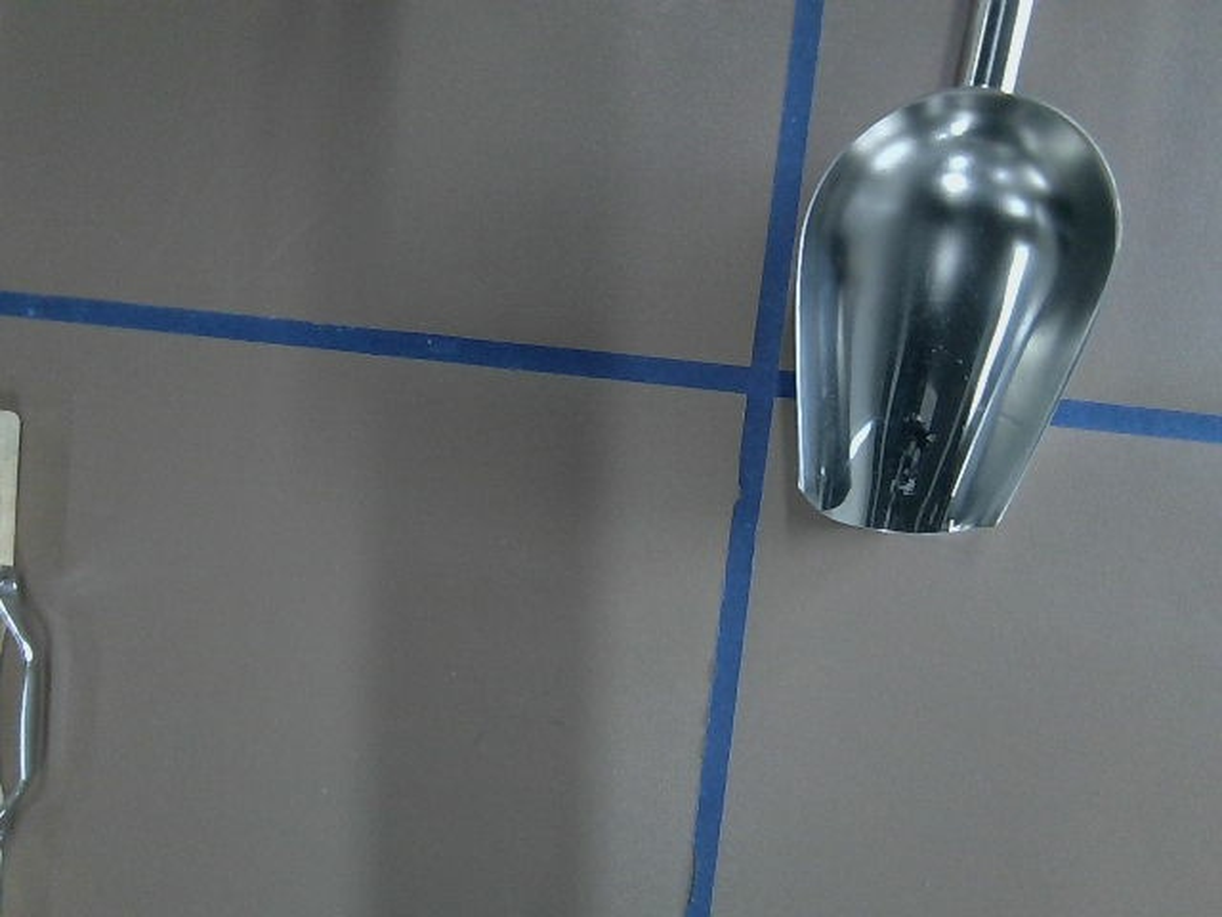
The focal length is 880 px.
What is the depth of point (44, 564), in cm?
35.6
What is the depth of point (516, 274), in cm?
33.1
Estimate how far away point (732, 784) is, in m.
0.338
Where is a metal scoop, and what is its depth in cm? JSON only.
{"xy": [946, 304], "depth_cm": 29.1}
